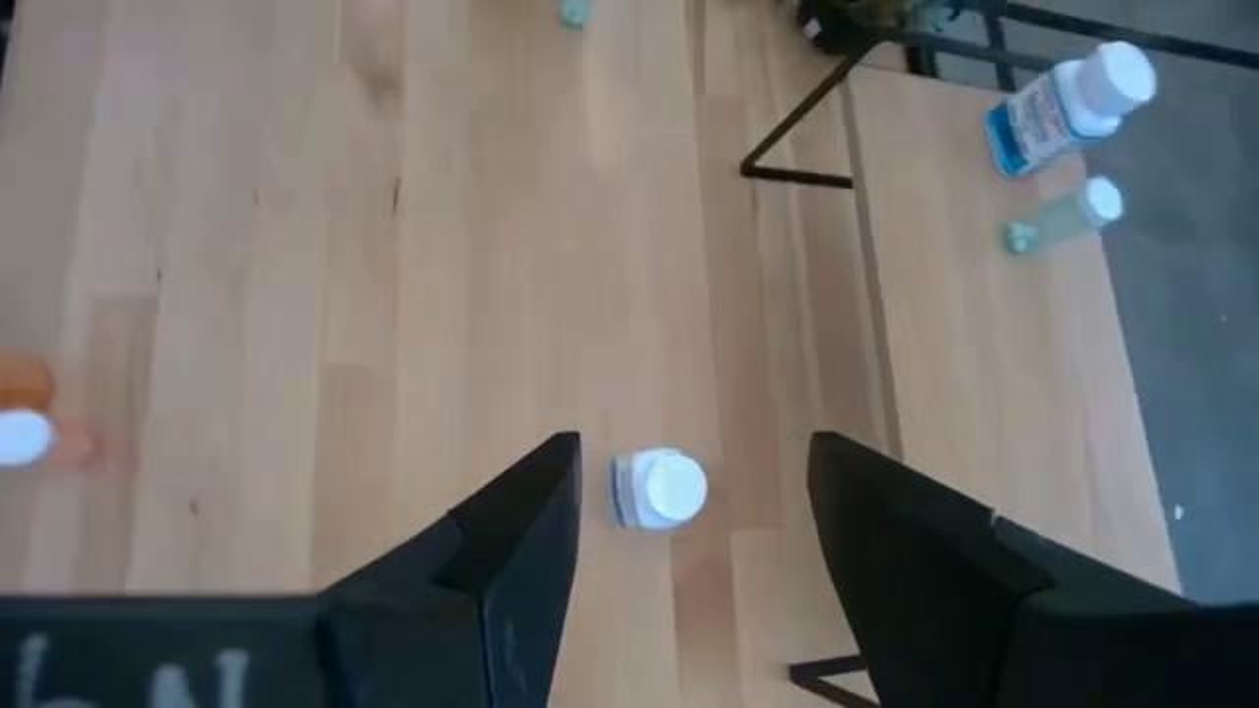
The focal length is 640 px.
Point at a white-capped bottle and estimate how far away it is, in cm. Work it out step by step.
Pixel: (1069, 109)
Endpoints: (1052, 69), (1087, 142)
Size in pixels = √((1087 - 1052)² + (142 - 69)²) = 81 px
Actual size ≈ 5.0 cm
Depth = focal length · actual size / size in pixels = 640 · 5.0 / 81 = 39.5 cm
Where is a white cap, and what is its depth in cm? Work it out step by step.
Pixel: (1116, 79)
Endpoints: (1100, 47), (1131, 109)
Size in pixels = √((1131 - 1100)² + (109 - 47)²) = 69 px
Actual size ≈ 4.0 cm
Depth = focal length · actual size / size in pixels = 640 · 4.0 / 69 = 37.1 cm
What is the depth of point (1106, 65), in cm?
35.9
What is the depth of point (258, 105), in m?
0.439
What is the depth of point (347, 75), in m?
0.463
